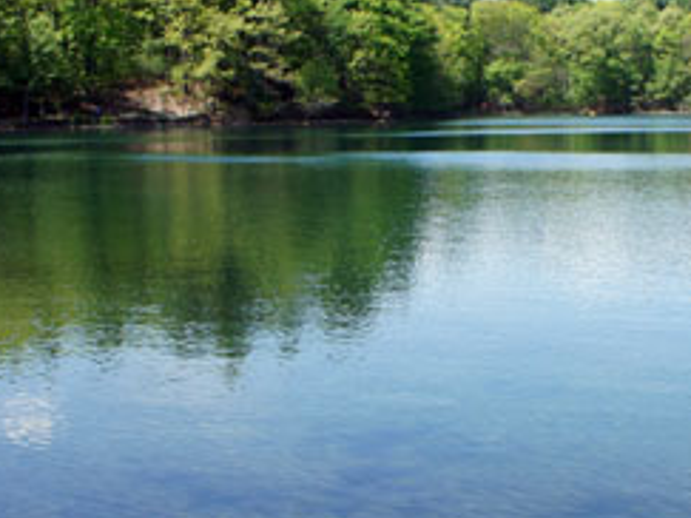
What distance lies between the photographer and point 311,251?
25.1m

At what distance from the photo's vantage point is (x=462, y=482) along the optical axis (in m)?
10.5

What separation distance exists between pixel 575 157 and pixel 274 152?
16802 mm

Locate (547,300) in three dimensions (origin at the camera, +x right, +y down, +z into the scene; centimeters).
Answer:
(357, 73, 1936)

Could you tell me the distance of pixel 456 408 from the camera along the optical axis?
42.5 ft

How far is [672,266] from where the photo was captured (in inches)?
882

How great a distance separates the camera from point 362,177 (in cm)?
4443

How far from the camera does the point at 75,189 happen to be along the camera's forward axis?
40.5 m

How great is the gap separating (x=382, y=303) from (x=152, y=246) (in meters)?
8.70

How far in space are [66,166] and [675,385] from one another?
1644 inches

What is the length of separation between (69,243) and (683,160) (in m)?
37.3

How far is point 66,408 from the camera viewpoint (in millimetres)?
13515

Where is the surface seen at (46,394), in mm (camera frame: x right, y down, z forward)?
(-3551, 1651, 14115)

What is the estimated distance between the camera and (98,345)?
16572 millimetres

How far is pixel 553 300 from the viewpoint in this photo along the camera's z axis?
761 inches

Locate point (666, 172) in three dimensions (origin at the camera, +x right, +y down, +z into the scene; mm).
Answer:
(14082, -3841, 47536)

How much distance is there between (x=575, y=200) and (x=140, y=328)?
821 inches
